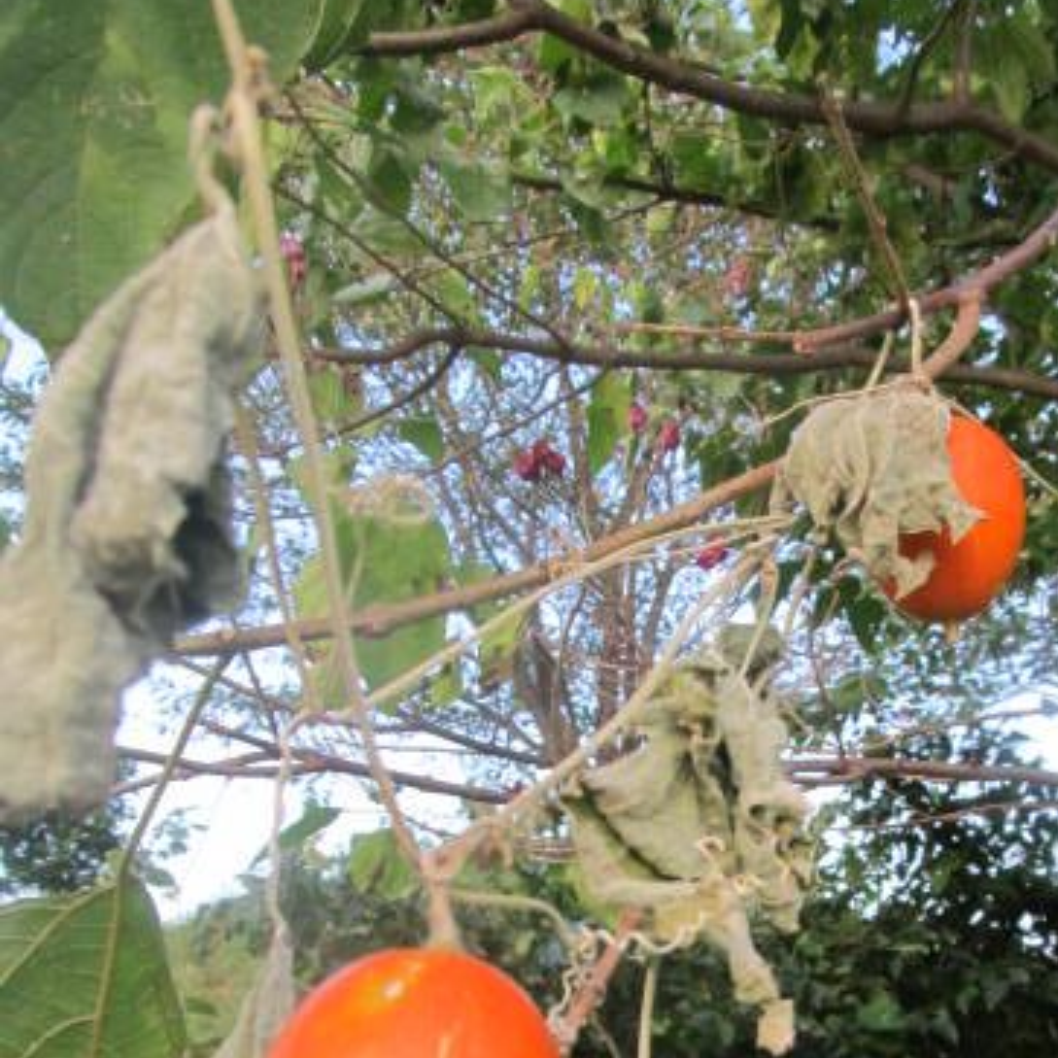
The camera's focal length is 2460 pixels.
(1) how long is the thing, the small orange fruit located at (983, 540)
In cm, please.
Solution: roughly 4.7 centimeters
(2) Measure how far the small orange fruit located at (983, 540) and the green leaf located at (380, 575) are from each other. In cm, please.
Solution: roughly 17.3 centimeters
